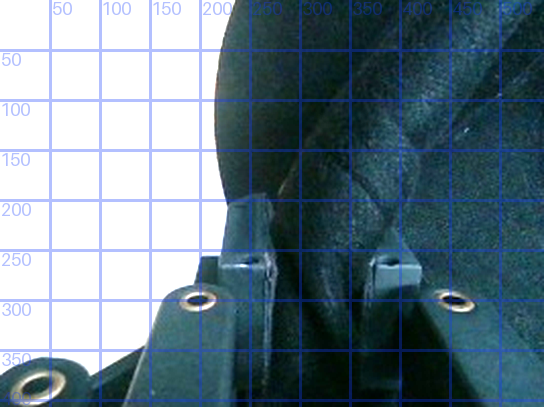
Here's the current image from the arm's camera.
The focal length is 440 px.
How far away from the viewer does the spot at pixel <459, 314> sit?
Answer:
71 mm.
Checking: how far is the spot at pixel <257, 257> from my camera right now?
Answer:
80 mm.
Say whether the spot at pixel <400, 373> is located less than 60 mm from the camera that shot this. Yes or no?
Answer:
No.
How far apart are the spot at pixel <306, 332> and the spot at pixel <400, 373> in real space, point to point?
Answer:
19 mm.
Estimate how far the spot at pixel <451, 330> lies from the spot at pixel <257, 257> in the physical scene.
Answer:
34 mm.
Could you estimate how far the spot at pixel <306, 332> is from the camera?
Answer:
84 mm.
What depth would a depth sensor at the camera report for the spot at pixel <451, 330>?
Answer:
67 mm.
